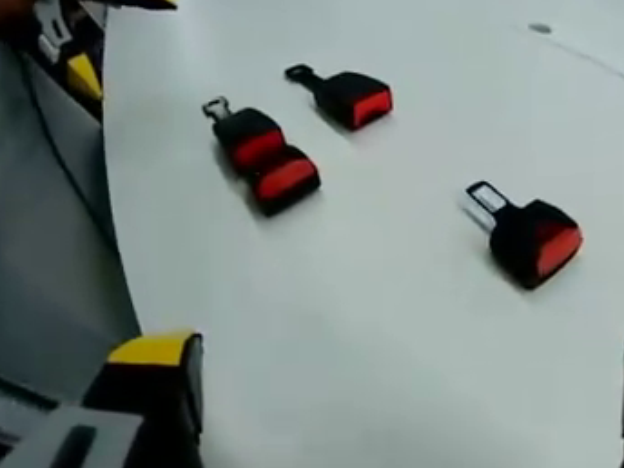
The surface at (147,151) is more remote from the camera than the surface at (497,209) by 12.7 cm.
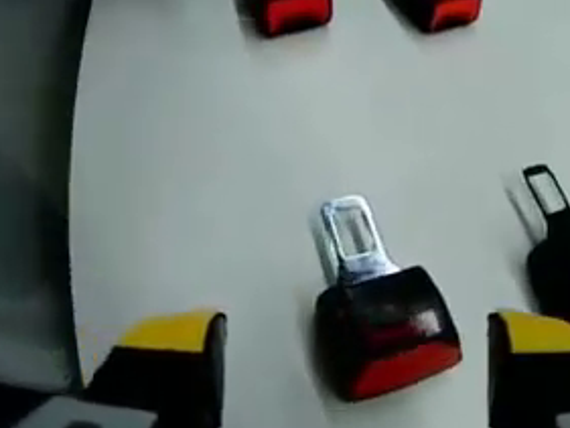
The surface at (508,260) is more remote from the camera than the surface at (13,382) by 3.4 cm.
